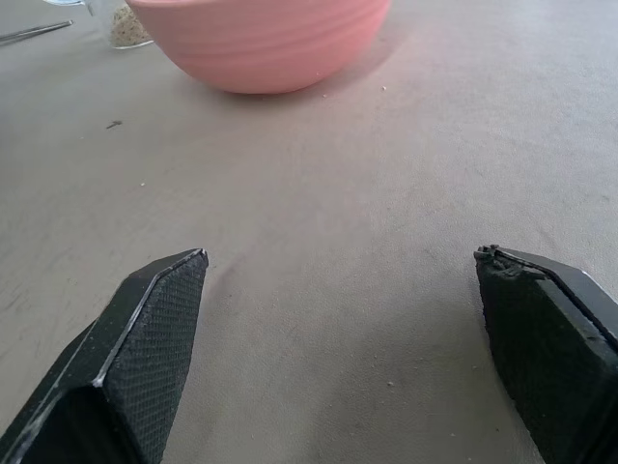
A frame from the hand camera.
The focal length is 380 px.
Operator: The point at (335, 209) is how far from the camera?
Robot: roughly 13.3 centimeters
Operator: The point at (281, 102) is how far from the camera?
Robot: roughly 19.2 centimeters
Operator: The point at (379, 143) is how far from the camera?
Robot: roughly 15.5 centimeters
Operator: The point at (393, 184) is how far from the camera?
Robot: roughly 13.7 centimeters
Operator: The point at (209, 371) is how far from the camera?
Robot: roughly 10.0 centimeters
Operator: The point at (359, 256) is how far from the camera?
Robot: roughly 11.7 centimeters
